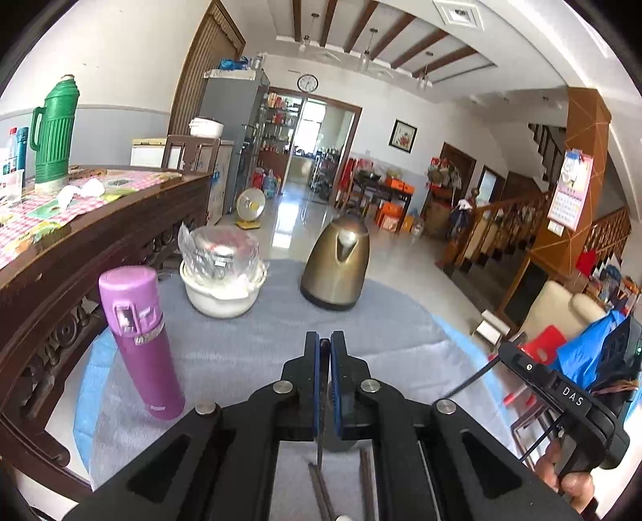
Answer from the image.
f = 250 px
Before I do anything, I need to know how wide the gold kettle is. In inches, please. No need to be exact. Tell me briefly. Close to 5 inches.
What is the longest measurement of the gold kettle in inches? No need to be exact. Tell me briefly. I'd guess 9 inches.
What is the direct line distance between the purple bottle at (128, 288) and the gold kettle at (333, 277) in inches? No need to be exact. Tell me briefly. Looks like 17 inches.
